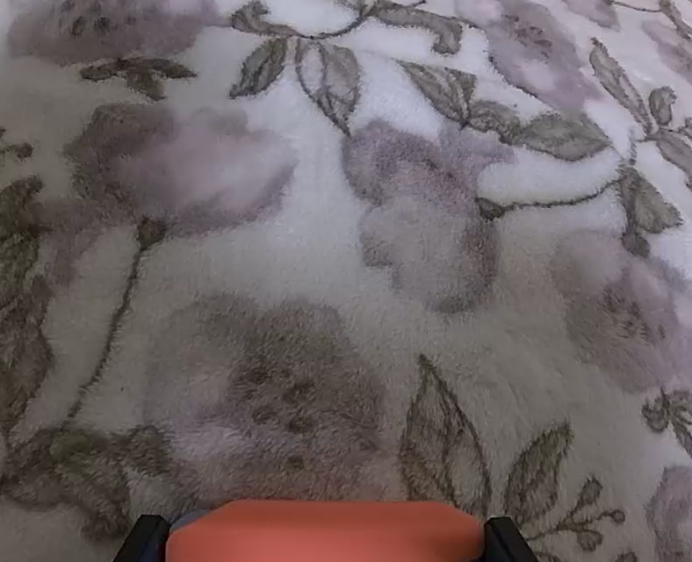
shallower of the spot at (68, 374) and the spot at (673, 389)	the spot at (68, 374)
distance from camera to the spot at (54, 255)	13 cm
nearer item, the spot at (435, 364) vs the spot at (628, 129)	the spot at (435, 364)
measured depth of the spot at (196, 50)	16 cm
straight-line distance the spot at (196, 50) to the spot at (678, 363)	19 cm
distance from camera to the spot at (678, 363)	16 cm
